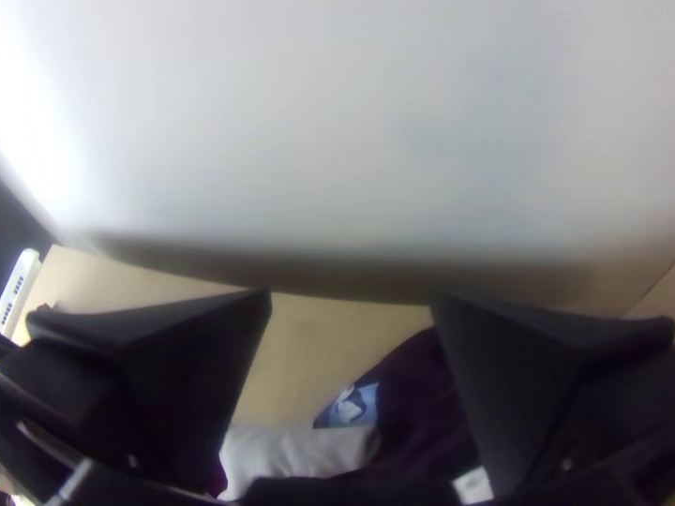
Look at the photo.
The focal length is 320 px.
Prompt: Say the depth of the spot at (348, 190).
A: 141mm
B: 230mm
C: 375mm
D: 611mm
Response: C

Prompt: Of the spot at (530, 153) and the spot at (465, 213), which sits deeper in the scene?
A: the spot at (530, 153)
B: the spot at (465, 213)
Response: B

Prompt: What's the camera depth reading for the spot at (464, 173)?
A: 161mm
B: 311mm
Response: B

Prompt: What's the depth of the spot at (625, 227) in this frame?
A: 2904mm
B: 647mm
C: 1371mm
D: 306mm
Response: D

Prompt: Is the spot at (523, 244) further away from the camera than the spot at (338, 387)?
A: Yes
B: No
Response: A

Prompt: Could you tell me how far apart the spot at (464, 173) and the spot at (338, 387) really are?
A: 558mm
B: 2555mm
C: 261mm
D: 1194mm
Response: C

